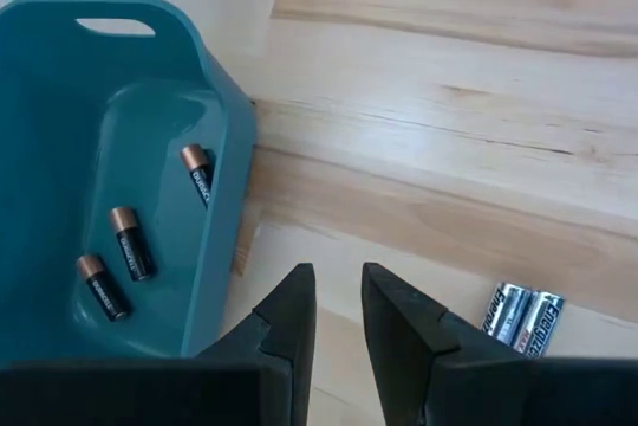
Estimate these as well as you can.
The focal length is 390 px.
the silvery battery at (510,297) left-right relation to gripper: right
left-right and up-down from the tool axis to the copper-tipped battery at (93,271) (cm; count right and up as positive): (-14.7, -6.7)
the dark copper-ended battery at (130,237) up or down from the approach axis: down
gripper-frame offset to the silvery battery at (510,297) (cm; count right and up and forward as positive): (8.6, -4.0, 5.6)
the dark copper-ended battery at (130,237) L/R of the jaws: left
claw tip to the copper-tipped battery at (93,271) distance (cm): 20.7
